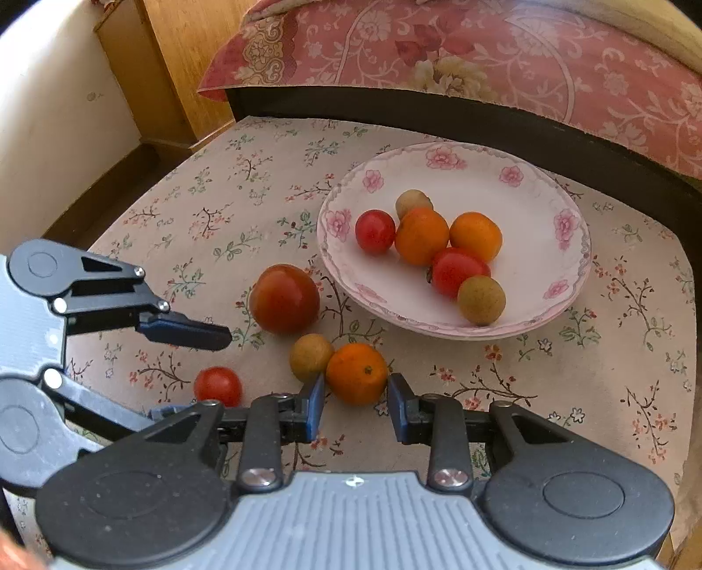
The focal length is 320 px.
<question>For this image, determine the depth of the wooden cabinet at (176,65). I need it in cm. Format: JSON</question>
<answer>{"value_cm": 54.8}</answer>
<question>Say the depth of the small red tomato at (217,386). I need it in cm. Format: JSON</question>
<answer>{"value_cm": 16.4}</answer>
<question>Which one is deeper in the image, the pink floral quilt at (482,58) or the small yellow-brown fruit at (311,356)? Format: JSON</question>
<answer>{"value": "pink floral quilt"}</answer>
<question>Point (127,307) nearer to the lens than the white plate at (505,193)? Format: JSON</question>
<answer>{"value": true}</answer>
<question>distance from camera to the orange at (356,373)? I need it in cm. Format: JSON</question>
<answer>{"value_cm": 16.0}</answer>
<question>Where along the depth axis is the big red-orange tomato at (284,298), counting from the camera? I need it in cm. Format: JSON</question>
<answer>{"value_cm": 18.3}</answer>
